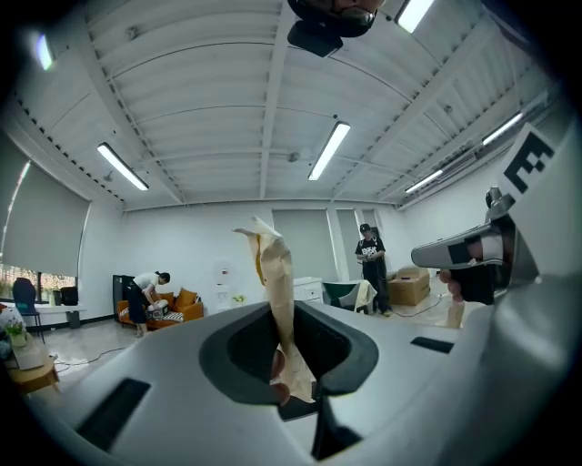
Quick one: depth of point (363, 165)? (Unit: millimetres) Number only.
2348
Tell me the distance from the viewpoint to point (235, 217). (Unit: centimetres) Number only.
301
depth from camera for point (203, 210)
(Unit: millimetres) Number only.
2865
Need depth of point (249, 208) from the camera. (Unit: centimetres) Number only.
315
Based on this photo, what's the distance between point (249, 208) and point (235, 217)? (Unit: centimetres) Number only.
39
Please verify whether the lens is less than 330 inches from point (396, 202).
yes
